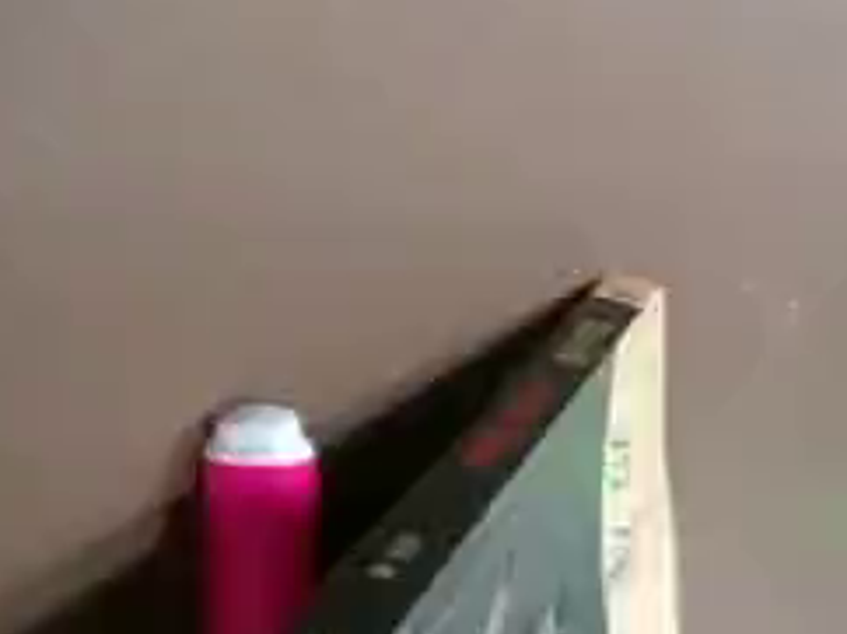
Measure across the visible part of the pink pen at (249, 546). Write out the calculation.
Physical size ≈ 1.5 cm
Opposite edges: (204, 546), (313, 546)
Size in pixels = 313 - 204 = 109 px
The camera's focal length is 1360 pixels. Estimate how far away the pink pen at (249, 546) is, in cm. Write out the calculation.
Distance = focal length * physical size / size in pixels = 1360 * 1.5 / 109 = 18.7 cm
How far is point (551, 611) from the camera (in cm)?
23.5
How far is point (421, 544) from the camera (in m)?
0.178
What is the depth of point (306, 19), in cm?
20.4
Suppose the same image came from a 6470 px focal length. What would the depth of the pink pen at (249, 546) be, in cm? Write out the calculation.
Distance = focal length * physical size / size in pixels = 6470 * 1.5 / 109 = 89.0 cm
